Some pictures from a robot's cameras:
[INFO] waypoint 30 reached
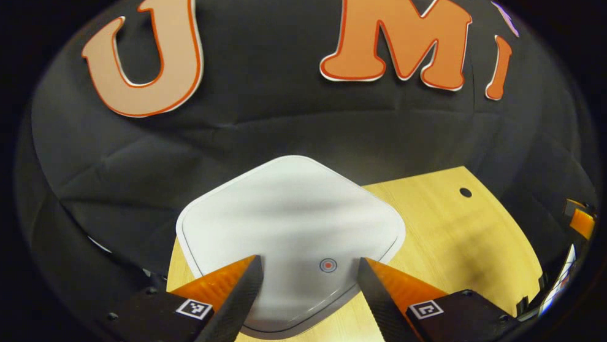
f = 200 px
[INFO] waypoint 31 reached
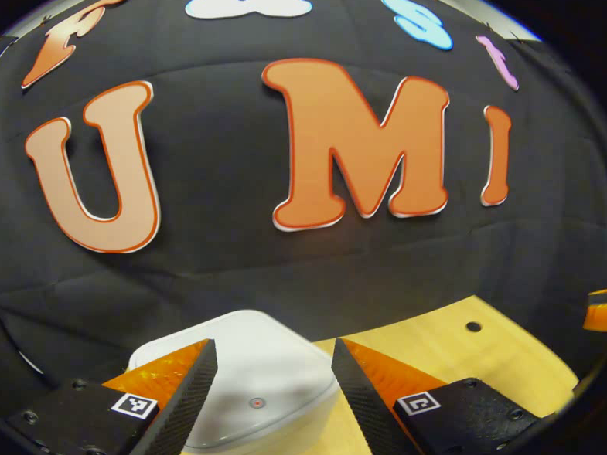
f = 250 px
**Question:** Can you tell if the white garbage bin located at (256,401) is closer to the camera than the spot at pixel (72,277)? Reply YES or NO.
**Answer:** YES.

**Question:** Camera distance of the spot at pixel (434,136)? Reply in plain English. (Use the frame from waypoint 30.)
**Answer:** The distance between the lens and the spot at pixel (434,136) is 51.5 cm.

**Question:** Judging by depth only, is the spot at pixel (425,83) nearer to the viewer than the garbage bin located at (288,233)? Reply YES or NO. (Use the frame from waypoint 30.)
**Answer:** NO.

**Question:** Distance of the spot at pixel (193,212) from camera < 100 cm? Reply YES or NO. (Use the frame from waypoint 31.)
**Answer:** YES.

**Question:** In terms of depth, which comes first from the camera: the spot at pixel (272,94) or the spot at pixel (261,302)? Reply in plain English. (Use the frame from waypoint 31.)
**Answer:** Checking the spot at pixel (272,94) against the spot at pixel (261,302), the one with less depth is the spot at pixel (272,94).

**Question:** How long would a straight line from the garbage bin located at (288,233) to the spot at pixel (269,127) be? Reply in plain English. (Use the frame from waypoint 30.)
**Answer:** The straight-line distance between the garbage bin located at (288,233) and the spot at pixel (269,127) is 27.0 cm.

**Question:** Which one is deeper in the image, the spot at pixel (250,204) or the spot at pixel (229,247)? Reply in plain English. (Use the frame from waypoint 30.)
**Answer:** Of the spot at pixel (229,247) and the spot at pixel (250,204), the one with the larger depth is the spot at pixel (250,204).

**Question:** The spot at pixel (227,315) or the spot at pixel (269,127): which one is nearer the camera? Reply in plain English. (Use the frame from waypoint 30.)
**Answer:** When the spot at pixel (227,315) and the spot at pixel (269,127) are compared by distance to the camera, the closer is the spot at pixel (227,315).

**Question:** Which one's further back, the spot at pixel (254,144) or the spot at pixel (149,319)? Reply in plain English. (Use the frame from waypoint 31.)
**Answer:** Of the spot at pixel (254,144) and the spot at pixel (149,319), the camera is farther from the spot at pixel (149,319).

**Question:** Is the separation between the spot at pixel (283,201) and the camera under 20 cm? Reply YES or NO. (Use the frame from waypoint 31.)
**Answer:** NO.

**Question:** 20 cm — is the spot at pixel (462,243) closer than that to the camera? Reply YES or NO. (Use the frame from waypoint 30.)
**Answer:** NO.

